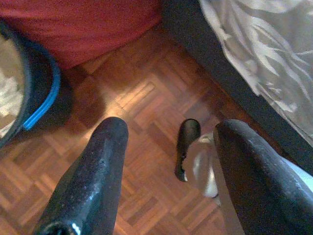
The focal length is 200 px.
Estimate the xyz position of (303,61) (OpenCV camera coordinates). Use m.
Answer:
(0.223, -0.084, 0.298)

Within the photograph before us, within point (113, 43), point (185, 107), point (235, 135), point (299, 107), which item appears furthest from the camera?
point (185, 107)

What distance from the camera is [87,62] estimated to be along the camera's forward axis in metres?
0.613

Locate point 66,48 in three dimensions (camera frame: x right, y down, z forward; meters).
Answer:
(-0.218, -0.164, 0.474)

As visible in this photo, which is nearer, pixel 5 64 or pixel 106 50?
pixel 5 64

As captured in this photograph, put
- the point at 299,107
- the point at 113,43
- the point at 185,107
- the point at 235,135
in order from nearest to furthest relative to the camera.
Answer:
1. the point at 235,135
2. the point at 299,107
3. the point at 113,43
4. the point at 185,107

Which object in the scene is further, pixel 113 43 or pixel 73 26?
pixel 113 43

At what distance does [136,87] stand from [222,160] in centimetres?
55.6

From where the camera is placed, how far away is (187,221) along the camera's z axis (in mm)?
636

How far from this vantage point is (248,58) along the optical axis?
0.375m

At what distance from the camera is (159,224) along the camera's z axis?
2.077ft

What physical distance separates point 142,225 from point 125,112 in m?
0.368

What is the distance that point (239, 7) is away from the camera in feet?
1.005

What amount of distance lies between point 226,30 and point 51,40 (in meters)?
0.364

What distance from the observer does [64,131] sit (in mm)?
619

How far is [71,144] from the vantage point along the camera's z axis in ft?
2.044

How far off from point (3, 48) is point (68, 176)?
43.3 centimetres

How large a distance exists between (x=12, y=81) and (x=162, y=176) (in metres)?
0.470

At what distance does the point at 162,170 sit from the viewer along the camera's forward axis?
633 mm

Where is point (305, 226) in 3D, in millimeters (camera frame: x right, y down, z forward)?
(38, 28, 50)

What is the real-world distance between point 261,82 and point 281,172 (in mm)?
394

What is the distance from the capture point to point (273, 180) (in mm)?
60

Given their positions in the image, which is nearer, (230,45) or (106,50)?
(230,45)
